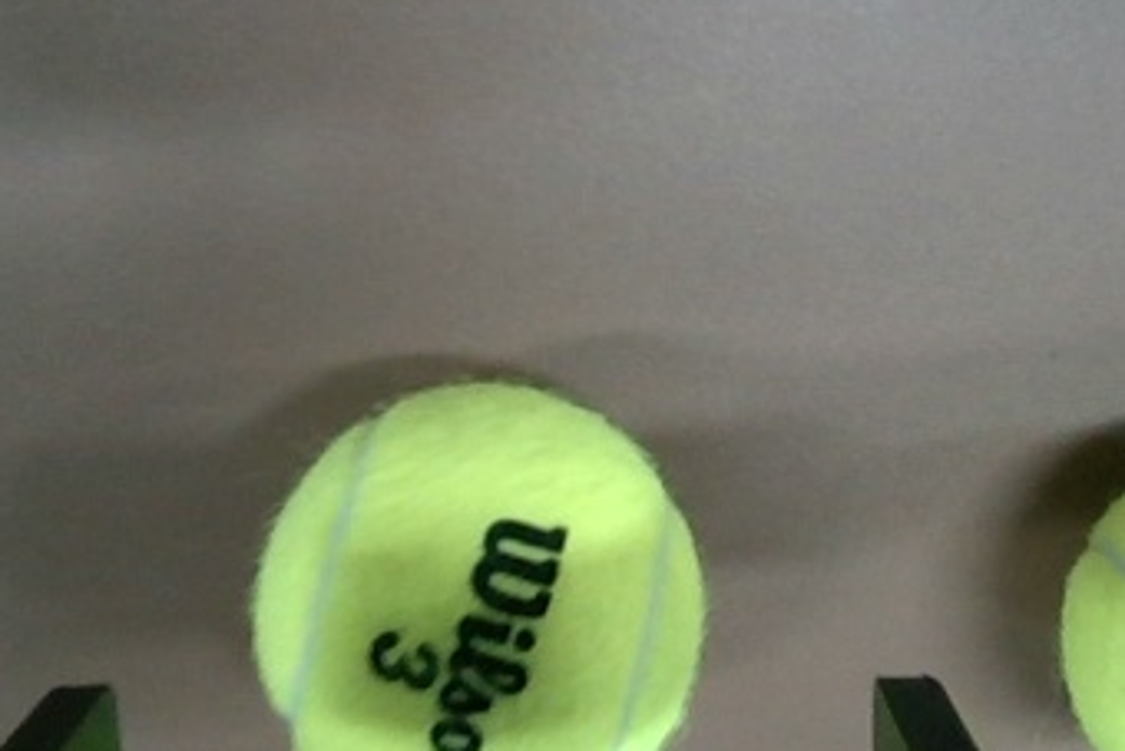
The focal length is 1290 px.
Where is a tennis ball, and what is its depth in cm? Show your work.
Position in the image: (478, 590)
Edges: (281, 716), (681, 517)
Size in the image = sqrt((681 - 281)^2 + (716 - 517)^2) = 447 px
Real size ≈ 6.2 cm
Distance from the camera = focal length * real size / size in the image = 1290 * 6.2 / 447 = 17.9 cm
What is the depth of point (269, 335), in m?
0.213
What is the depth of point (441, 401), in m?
0.188
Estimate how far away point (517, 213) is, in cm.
21.1
